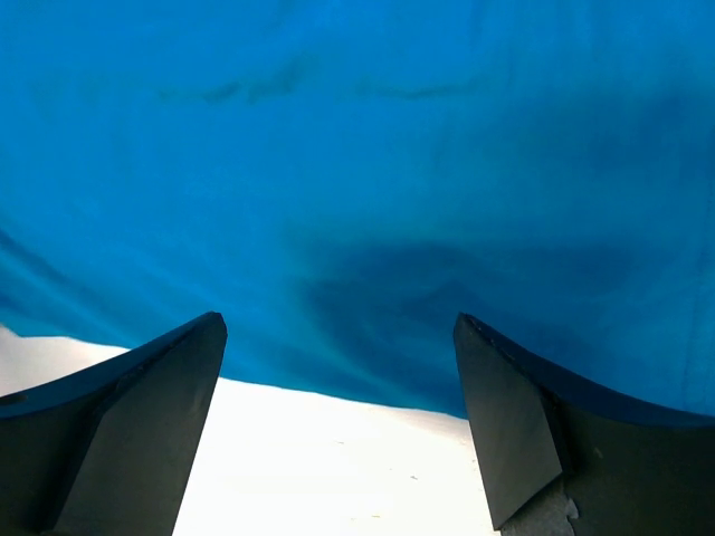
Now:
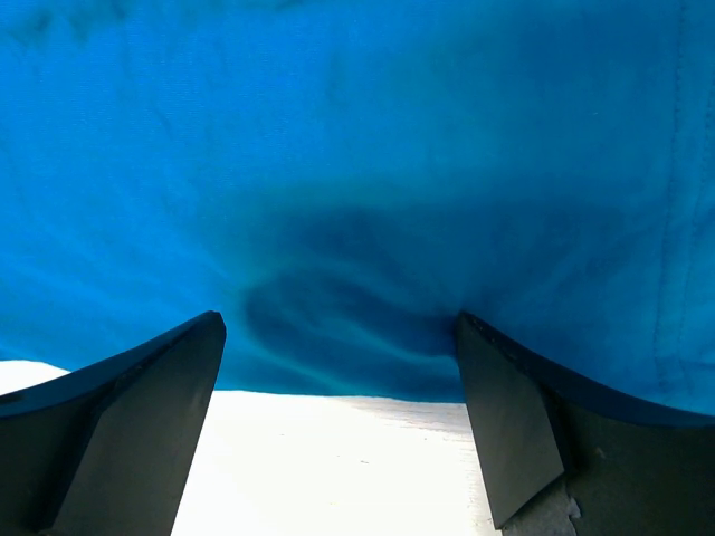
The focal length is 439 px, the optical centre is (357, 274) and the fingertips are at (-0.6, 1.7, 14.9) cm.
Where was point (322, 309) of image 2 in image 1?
[389, 322]
